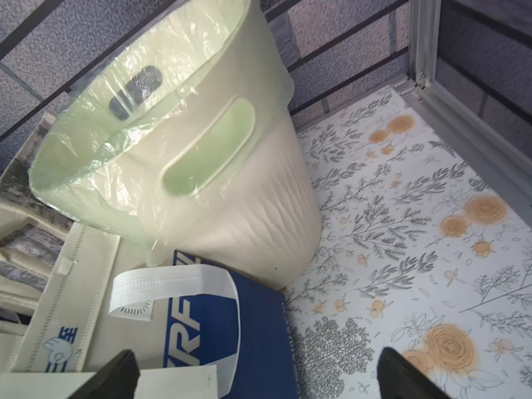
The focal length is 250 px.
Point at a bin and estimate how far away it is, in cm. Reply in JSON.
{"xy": [168, 161], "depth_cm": 16.7}
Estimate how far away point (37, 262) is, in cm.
31.6
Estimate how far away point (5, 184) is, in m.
0.25
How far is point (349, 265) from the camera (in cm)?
36.0
